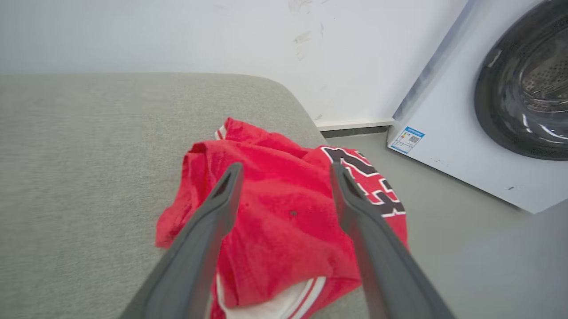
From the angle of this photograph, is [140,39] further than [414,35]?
No

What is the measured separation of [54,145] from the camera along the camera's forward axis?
0.207 meters

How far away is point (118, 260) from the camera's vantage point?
0.159 m

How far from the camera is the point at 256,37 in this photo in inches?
20.45

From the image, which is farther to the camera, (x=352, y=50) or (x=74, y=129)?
(x=352, y=50)

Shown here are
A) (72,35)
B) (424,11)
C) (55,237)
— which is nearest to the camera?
(55,237)

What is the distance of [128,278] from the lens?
0.154 metres

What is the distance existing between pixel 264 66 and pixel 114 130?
0.424m

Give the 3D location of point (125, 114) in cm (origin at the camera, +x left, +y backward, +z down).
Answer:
(19.4, -26.2, -5.3)

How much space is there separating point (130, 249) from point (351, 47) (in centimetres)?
67.5

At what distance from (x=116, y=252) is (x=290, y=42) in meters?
0.559

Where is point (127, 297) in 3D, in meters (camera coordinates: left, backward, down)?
(0.110, -0.146, 0.099)

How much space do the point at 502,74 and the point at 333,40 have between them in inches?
18.81

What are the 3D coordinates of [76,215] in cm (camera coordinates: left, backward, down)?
(16.9, -17.0, 4.8)

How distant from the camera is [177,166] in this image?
0.227m

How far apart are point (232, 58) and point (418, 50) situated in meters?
0.601

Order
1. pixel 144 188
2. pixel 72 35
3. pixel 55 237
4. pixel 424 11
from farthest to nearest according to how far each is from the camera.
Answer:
pixel 424 11 > pixel 72 35 > pixel 144 188 > pixel 55 237

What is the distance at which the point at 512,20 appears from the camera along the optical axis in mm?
532

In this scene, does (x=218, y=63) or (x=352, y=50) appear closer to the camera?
(x=218, y=63)

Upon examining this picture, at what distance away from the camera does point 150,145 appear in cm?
23.7

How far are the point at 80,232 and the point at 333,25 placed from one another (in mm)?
633

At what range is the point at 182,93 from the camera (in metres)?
0.324

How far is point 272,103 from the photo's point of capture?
37.0 centimetres
